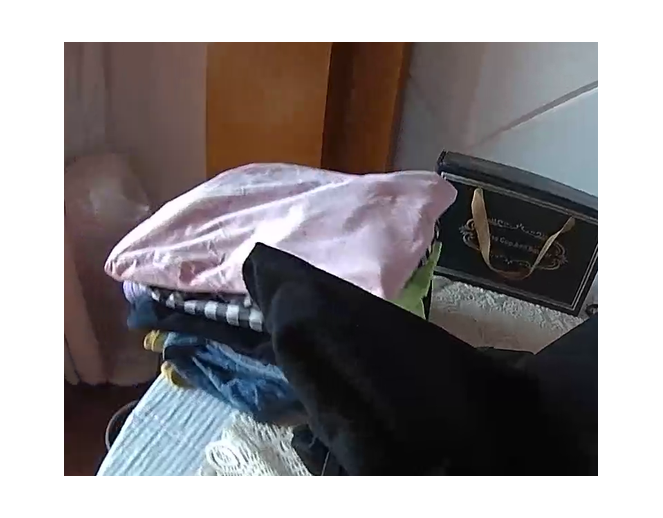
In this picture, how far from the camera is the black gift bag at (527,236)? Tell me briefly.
Roughly 535 millimeters from the viewpoint.
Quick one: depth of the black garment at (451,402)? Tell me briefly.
It's 118 millimeters away.
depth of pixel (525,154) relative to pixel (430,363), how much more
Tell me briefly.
It's 614 millimeters farther away.
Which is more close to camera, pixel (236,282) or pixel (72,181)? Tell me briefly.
Pixel (236,282), it seems.
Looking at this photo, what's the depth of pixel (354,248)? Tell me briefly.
Somewhere near 314 millimeters.
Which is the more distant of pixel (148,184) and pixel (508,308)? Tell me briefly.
I'd go with pixel (148,184).
